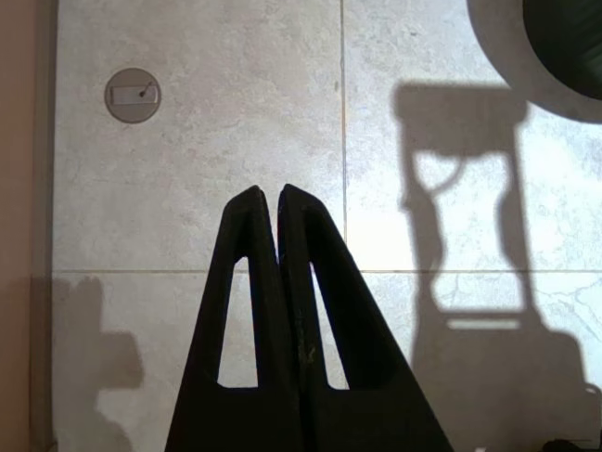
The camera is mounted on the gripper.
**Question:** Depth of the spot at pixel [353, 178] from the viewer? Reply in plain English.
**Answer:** From where the picture was taken, the spot at pixel [353, 178] is about 0.642 meters away.

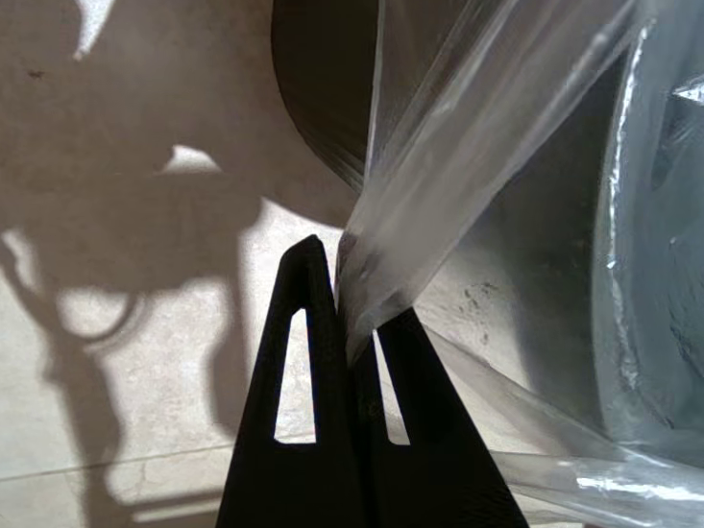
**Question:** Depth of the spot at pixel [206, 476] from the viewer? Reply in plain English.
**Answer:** From where the picture was taken, the spot at pixel [206, 476] is about 0.434 meters away.

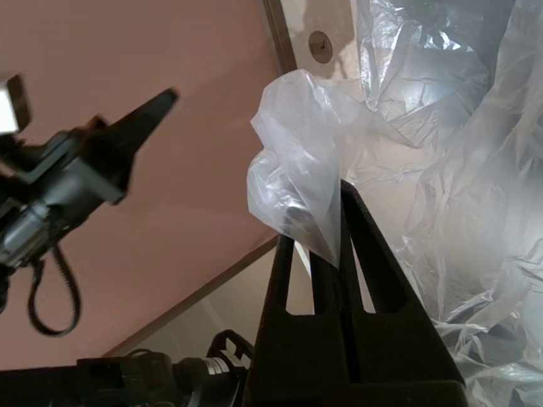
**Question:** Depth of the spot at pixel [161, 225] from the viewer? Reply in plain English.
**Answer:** From where the picture was taken, the spot at pixel [161, 225] is about 0.767 meters away.

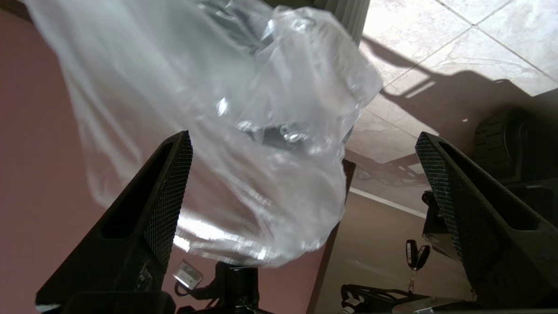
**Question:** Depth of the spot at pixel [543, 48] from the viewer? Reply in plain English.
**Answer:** From where the picture was taken, the spot at pixel [543, 48] is about 0.414 meters away.

